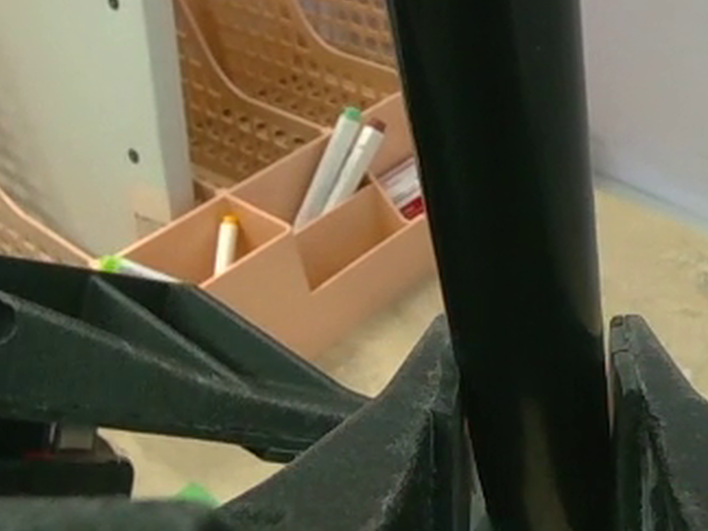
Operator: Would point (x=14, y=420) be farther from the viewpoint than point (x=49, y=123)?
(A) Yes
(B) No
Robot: B
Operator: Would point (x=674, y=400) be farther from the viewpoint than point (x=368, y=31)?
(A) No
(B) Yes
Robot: A
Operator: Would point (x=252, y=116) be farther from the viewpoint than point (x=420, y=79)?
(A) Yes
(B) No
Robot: A
